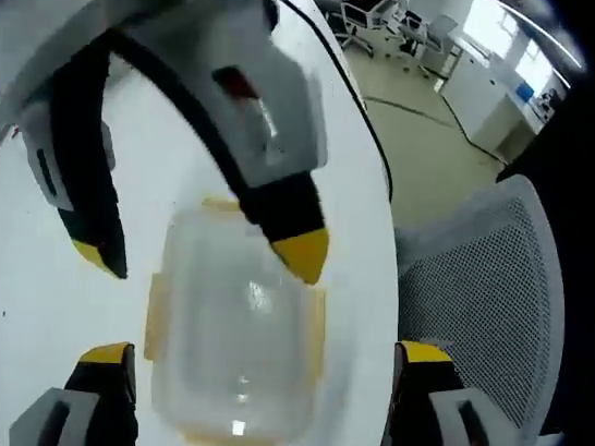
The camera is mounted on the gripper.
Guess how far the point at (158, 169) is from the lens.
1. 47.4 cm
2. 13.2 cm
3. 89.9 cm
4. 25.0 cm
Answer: 4.
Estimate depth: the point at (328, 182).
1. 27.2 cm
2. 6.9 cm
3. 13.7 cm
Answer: 1.
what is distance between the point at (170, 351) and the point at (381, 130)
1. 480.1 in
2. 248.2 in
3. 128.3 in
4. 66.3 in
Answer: 4.
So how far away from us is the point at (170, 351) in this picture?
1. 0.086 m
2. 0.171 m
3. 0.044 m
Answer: 2.
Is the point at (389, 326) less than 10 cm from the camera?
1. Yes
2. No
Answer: 2.
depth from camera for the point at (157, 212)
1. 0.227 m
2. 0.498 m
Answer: 1.
